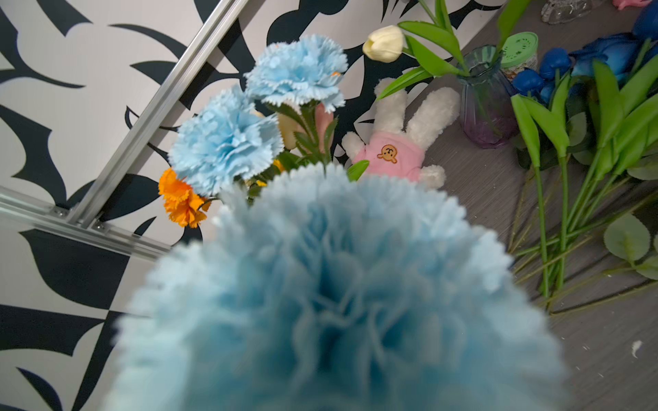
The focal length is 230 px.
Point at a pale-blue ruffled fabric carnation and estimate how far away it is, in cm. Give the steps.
Position in the image: (229, 143)
Edges: (185, 181), (259, 116)
Size in pixels = √((259 - 185)² + (181 - 116)²) = 98 px
True size ≈ 5.8 cm
Distance = focal length × true size / size in pixels = 230 × 5.8 / 98 = 13.6 cm
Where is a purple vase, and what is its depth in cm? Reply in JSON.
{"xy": [487, 119], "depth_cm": 36.1}
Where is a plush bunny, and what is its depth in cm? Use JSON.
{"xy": [394, 150], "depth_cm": 44.1}
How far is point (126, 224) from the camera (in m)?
0.518
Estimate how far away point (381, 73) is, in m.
0.563
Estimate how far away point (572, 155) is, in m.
0.325
